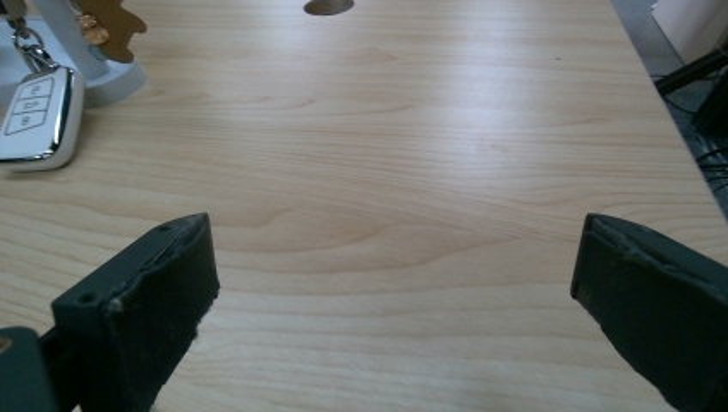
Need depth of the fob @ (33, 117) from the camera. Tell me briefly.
Maybe 218 mm.
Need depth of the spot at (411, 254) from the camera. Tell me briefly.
Maybe 163 mm.
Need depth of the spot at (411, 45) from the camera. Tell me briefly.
Maybe 290 mm.
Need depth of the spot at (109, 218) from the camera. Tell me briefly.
Maybe 191 mm.
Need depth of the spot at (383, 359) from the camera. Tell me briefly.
Maybe 134 mm.
